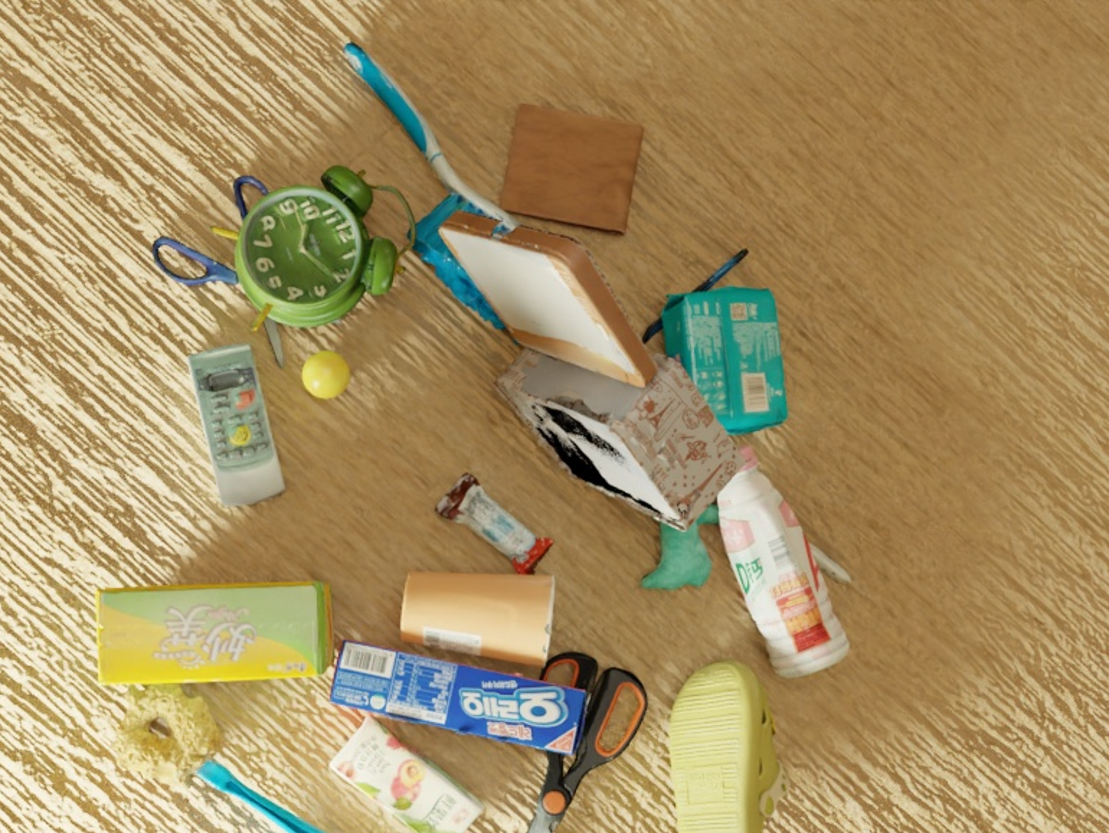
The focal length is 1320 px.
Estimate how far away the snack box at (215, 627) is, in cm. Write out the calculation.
Edges: (96, 639), (332, 630)
Physical size parallel to the image plane: about 18.0 cm
Size in pixels = sqrt((332 - 96)^2 + (639 - 630)^2) = 236 px
Depth = focal length * physical size / size in pixels = 1320 * 18.0 / 236 = 100.7 cm
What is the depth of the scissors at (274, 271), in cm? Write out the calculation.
Edges: (197, 286), (343, 167)
Physical size parallel to the image plane: about 16.2 cm
Size in pixels = sqrt((343 - 197)^2 + (286 - 167)^2) = 188 px
Depth = focal length * physical size / size in pixels = 1320 * 16.2 / 188 = 113.7 cm
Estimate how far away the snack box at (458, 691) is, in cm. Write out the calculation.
Edges: (332, 671), (582, 724)
Physical size parallel to the image plane: about 20.9 cm
Size in pixels = sqrt((582 - 332)^2 + (724 - 671)^2) = 256 px
Depth = focal length * physical size / size in pixels = 1320 * 20.9 / 256 = 107.8 cm
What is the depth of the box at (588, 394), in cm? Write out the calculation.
Edges: (449, 216), (700, 517)
Physical size parallel to the image plane: about 30.2 cm
Size in pixels = sqrt((700 - 449)^2 + (517 - 216)^2) = 392 px
Depth = focal length * physical size / size in pixels = 1320 * 30.2 / 392 = 101.7 cm
